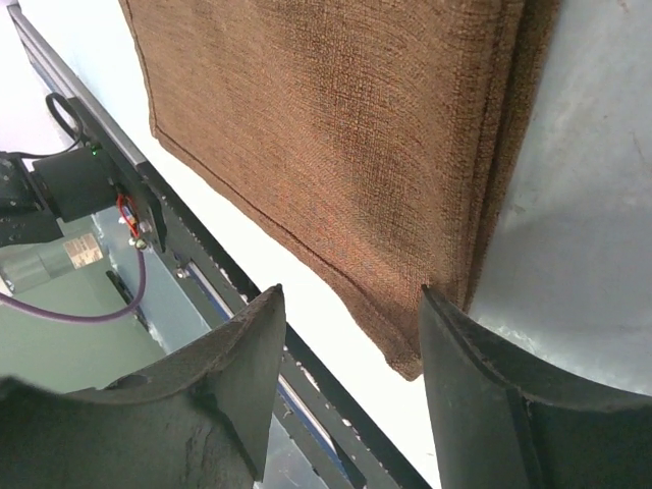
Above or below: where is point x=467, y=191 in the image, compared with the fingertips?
Above
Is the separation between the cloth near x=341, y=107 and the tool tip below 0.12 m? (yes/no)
Yes
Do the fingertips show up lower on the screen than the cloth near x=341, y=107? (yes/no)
Yes
